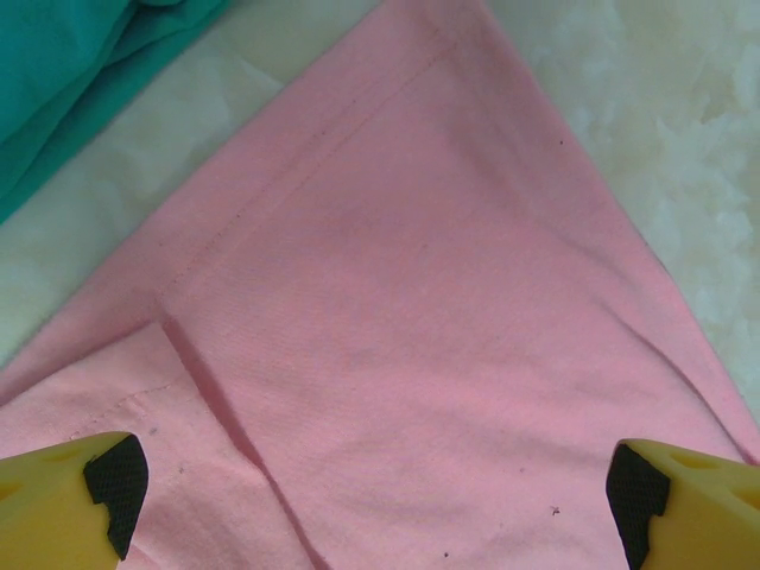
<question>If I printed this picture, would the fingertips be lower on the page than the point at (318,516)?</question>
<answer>No.</answer>
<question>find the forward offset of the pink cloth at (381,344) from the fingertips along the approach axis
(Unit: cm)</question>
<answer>6.1 centimeters.</answer>
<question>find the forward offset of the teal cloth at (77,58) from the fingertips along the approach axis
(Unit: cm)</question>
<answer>3.7 centimeters.</answer>
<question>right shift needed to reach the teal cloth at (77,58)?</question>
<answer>no</answer>
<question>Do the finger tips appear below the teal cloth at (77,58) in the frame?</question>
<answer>Yes.</answer>
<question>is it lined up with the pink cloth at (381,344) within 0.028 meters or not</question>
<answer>yes</answer>
